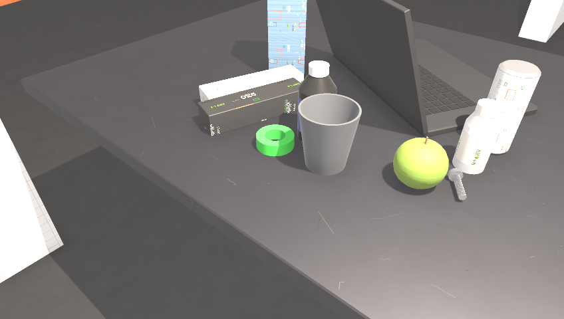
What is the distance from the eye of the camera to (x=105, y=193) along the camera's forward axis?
1.491 metres

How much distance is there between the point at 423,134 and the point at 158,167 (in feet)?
1.364

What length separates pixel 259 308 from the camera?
1.116 m

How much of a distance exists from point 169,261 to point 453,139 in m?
0.935

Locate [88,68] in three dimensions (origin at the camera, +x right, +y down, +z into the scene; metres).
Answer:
(-0.413, -0.194, 0.853)

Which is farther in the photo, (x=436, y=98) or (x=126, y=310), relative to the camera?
(x=126, y=310)

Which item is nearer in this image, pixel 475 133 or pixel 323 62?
pixel 475 133

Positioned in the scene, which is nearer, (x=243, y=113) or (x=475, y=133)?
(x=475, y=133)

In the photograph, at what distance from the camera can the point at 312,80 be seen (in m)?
0.581

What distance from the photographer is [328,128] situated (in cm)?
50.9

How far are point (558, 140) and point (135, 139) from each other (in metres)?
0.680

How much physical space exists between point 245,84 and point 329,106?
0.639 ft

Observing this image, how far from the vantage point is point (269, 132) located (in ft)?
2.076

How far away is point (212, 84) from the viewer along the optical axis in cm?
70.9

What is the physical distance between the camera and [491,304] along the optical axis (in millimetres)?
409

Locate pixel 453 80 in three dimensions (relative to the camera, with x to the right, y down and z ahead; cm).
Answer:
(33.8, -15.6, 78.5)

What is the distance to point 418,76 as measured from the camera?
0.566m
